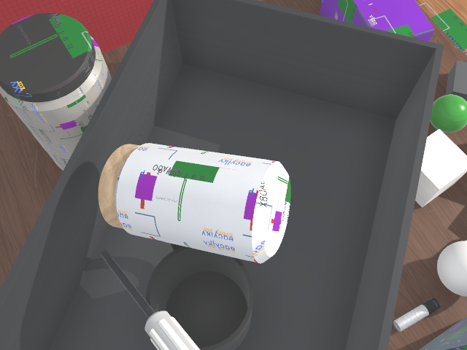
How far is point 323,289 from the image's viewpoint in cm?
44.1

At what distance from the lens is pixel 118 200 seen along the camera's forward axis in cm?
34.3

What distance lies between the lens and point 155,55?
0.466m

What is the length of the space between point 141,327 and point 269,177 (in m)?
0.206

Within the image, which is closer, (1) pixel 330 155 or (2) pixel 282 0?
(1) pixel 330 155

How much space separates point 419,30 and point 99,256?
38.6cm

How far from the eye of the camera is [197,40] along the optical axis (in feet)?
1.662

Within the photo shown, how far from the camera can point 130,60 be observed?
0.414m

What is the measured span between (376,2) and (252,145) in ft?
0.640

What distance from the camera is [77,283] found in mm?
440

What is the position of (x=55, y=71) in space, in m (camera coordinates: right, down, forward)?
(-0.137, -0.080, 0.365)

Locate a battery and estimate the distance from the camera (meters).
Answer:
(417, 314), 0.423 meters

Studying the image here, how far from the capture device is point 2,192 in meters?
0.490

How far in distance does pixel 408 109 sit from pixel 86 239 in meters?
0.326

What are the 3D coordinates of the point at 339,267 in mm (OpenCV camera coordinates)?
(100, 88, 449)

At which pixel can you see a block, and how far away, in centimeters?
[439, 167], 44.5 centimeters

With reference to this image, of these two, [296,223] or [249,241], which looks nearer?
[249,241]

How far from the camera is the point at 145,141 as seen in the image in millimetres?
507
